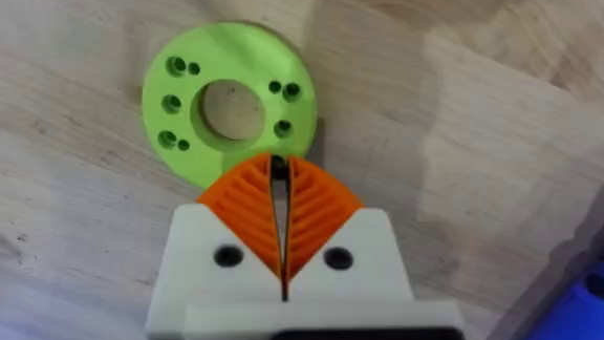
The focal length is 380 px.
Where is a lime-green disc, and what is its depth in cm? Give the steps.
Pixel: (224, 50)
Edges: (146, 125), (307, 72)
Apparent size = √((307 - 146)² + (125 - 72)²) = 169 px
True size ≈ 8.8 cm
Depth = focal length × true size / apparent size = 380 × 8.8 / 169 = 19.8 cm
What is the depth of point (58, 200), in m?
0.244
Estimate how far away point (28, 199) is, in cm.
24.5
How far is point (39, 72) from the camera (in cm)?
21.4
